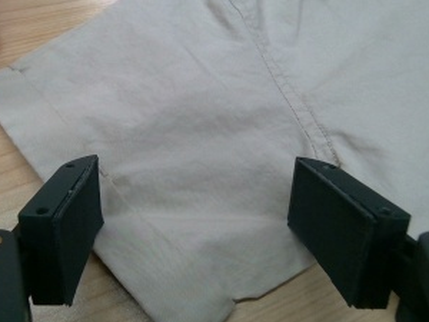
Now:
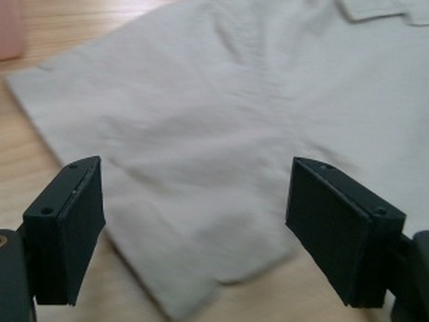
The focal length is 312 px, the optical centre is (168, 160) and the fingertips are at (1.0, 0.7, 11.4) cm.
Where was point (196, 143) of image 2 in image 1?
[192, 139]
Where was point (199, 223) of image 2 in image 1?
[203, 235]
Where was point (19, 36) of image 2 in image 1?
out of view
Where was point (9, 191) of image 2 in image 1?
out of view
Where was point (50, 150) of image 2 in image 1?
[28, 162]
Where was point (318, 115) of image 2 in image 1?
[331, 93]
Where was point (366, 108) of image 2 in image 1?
[387, 79]
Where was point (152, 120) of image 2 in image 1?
[140, 116]
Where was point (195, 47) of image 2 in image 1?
[184, 27]
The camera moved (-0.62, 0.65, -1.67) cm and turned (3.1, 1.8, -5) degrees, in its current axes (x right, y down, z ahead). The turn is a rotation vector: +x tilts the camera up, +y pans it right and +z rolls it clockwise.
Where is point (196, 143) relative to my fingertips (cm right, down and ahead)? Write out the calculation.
In image 1: (192, 139)
Lens distortion: small
With the camera's turn undone = (192, 139) rotated by (-3.1, -1.8, 5) degrees = (183, 158)
Parallax in y = 158 - 143 = 15 px
Pixels from centre = 158 - 160 = -2 px
Depth = (focal length * move down - pixels from centre * move ahead) / parallax = (312 * 0.65 - (-2) * (-1.67)) / 15 = (202.8 - 3.34) / 15 = 199.46 / 15 = 13.3 cm
Right of the camera = (x - centre x) * depth / focal length = (196 - 168) * 13.3 / 312 = 1.2 cm
Down from the camera = (y - centre y) * depth / focal length = (143 - 160) * 13.3 / 312 = -0.7 cm
From the fingertips = (right, down, depth) - fingertips = (1.2, -0.7, 13.3) - (1.0, 0.7, 11.4) = (0.2, -1.4, 1.9) cm
Would the fingertips close on that exact spot? no
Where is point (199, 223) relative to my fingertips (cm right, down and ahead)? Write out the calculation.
In image 1: (203, 235)
Lens distortion: small
With the camera's turn undone = (203, 235) rotated by (-3.1, -1.8, 5) degrees = (186, 255)
Parallax in y = 255 - 223 = 32 px
Pixels from centre = 255 - 160 = 95 px
Depth = (focal length * move down - pixels from centre * move ahead) / parallax = (312 * 0.65 - 95 * (-1.67)) / 32 = (202.8 - (-158.65)) / 32 = 361.45 / 32 = 11.3 cm
Right of the camera = (x - centre x) * depth / focal length = (199 - 168) * 11.3 / 312 = 1.1 cm
Down from the camera = (y - centre y) * depth / focal length = (223 - 160) * 11.3 / 312 = 2.3 cm
From the fingertips = (right, down, depth) - fingertips = (1.1, 2.3, 11.3) - (1.0, 0.7, 11.4) = (0.1, 1.6, -0.1) cm
Would the fingertips close on that exact spot? maybe
